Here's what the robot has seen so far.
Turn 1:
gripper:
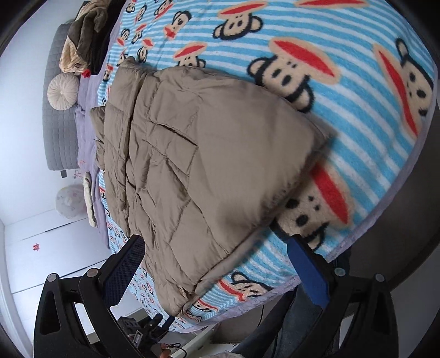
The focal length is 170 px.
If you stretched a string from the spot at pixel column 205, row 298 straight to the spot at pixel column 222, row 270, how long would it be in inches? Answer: 5.1 in
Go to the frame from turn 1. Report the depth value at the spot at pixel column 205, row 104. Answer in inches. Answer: 5.9 in
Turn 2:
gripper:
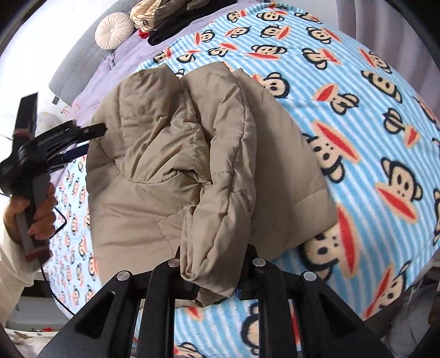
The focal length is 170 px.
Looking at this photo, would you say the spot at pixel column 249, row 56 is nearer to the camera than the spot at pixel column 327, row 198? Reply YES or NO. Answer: NO
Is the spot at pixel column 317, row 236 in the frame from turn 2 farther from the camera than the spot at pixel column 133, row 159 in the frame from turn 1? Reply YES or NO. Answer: NO
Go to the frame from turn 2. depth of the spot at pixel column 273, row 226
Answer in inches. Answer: 6.0 in
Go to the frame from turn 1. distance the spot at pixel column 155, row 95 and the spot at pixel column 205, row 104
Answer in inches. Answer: 5.3 in
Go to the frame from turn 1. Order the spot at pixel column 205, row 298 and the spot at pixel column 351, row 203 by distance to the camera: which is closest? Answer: The spot at pixel column 351, row 203
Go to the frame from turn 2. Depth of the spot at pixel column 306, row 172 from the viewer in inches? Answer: 6.1 in
